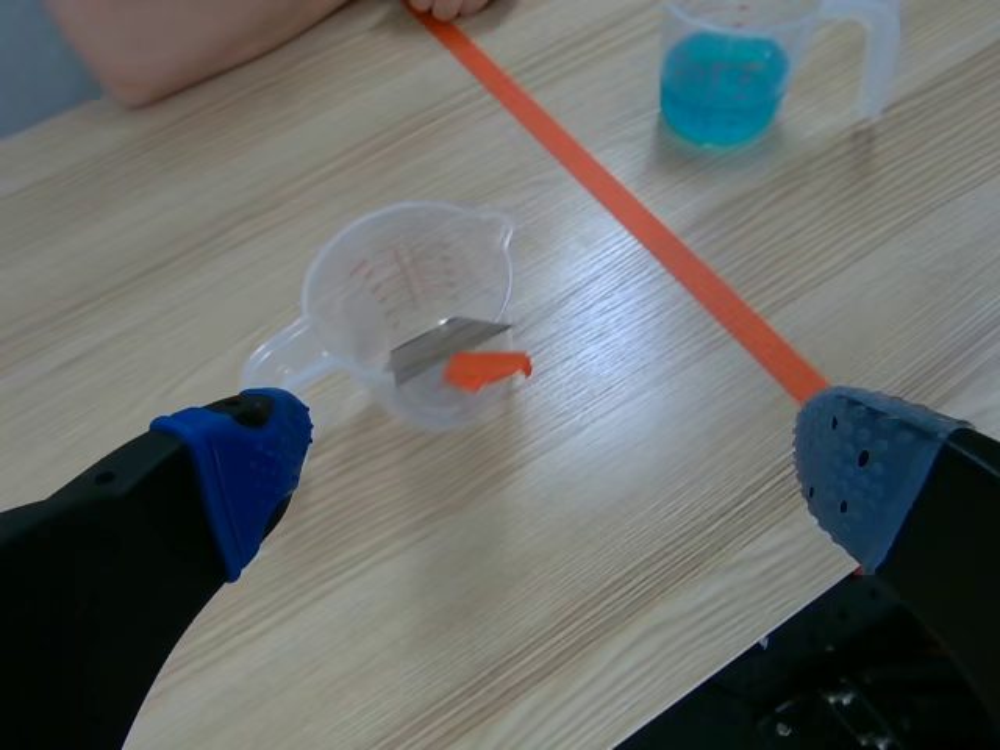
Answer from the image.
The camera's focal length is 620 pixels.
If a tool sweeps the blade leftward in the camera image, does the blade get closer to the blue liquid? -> no
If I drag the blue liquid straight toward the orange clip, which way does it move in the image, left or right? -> left
